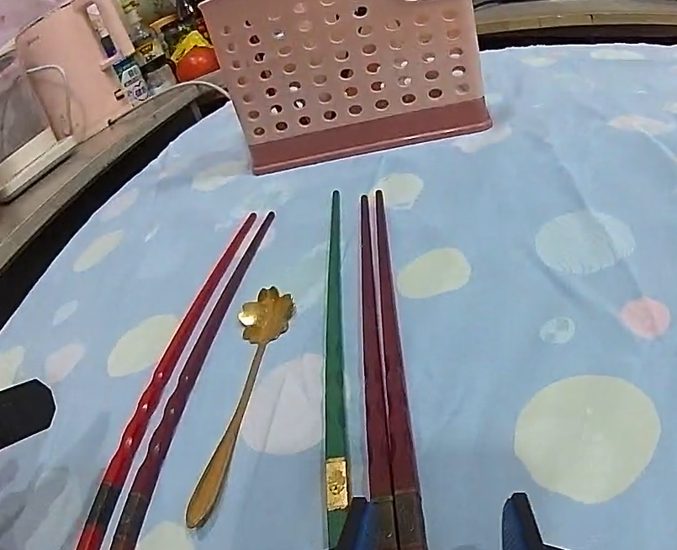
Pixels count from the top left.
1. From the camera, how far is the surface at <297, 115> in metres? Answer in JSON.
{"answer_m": 0.373}
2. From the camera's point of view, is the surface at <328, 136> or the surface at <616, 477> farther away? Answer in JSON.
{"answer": "surface at <328, 136>"}
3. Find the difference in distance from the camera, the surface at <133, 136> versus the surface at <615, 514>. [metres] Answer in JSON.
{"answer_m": 0.503}
